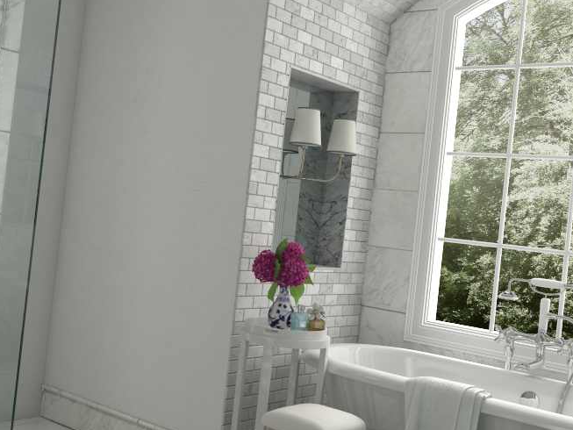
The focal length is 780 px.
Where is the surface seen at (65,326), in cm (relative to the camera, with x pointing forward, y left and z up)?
(490, 139, -71)

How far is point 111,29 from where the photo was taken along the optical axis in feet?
15.8

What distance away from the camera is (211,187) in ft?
13.8

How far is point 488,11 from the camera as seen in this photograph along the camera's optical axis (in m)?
10.1

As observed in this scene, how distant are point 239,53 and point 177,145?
25.3 inches

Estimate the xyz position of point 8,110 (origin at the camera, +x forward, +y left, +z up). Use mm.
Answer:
(3004, 1082, 408)

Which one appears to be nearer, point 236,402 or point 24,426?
point 236,402

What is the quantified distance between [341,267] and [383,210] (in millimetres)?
472

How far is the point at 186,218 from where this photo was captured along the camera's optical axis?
14.1 feet

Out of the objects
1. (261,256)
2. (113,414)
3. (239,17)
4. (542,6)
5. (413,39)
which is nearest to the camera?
(261,256)

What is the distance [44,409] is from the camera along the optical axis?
4970 mm

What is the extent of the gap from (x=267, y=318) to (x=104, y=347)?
1193mm

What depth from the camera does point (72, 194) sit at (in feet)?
16.2

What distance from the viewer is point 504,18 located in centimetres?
994

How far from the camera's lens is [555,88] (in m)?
9.47

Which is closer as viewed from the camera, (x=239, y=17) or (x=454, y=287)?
(x=239, y=17)

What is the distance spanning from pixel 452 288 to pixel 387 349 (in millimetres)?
5901

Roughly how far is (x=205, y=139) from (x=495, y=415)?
6.79 feet

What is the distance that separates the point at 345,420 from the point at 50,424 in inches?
90.3

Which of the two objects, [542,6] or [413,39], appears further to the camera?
[542,6]

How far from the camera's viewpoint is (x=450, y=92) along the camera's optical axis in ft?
15.5

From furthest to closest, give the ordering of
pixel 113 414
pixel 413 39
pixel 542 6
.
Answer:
pixel 542 6, pixel 413 39, pixel 113 414

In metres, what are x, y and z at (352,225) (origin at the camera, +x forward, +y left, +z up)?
(4.83, -0.41, -0.07)
